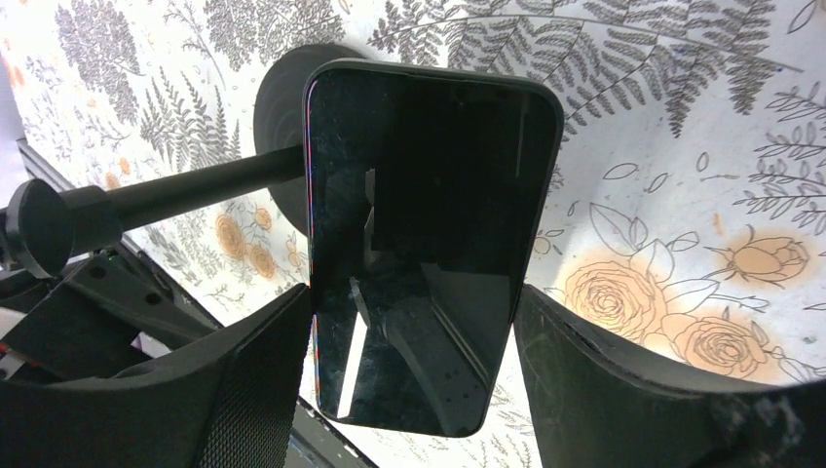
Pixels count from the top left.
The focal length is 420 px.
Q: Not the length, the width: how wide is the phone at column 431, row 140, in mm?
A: Roughly 70 millimeters.
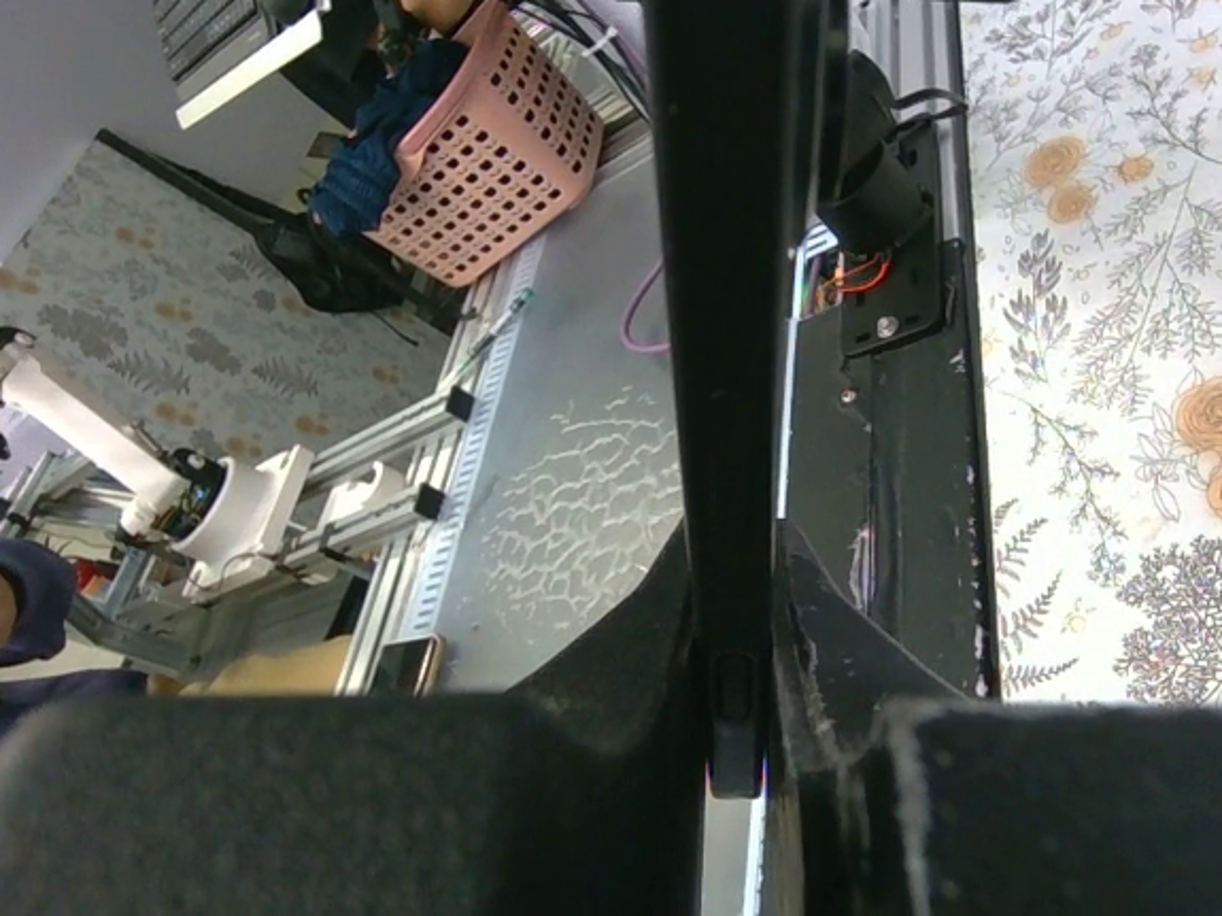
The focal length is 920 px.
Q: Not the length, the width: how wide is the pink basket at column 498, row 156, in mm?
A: Roughly 169 millimeters.
